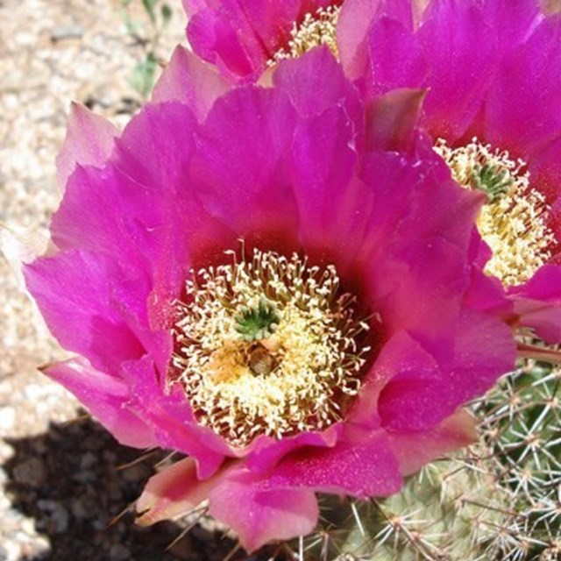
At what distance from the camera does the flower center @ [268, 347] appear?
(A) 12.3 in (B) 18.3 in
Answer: (A) 12.3 in
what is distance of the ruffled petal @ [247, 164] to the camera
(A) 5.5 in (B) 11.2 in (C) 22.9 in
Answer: (B) 11.2 in
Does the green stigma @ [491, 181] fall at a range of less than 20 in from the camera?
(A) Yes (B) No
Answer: (A) Yes
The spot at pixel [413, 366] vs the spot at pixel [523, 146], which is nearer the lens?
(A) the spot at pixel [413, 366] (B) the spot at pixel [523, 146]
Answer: (A) the spot at pixel [413, 366]
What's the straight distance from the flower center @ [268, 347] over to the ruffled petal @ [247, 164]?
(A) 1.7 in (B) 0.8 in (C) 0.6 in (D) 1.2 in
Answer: (A) 1.7 in
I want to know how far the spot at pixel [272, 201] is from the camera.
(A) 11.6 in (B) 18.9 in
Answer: (A) 11.6 in
